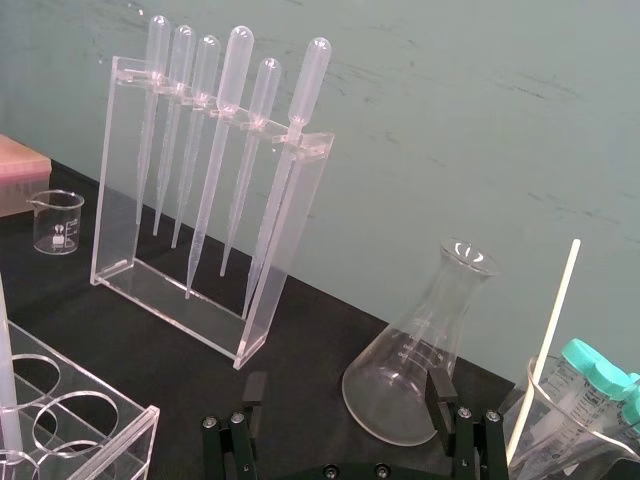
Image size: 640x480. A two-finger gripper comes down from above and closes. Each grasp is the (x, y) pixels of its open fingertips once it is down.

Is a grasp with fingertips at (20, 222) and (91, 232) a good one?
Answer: Yes

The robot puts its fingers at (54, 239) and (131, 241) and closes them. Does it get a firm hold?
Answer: No

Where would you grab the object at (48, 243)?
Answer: [[14, 225], [95, 228]]

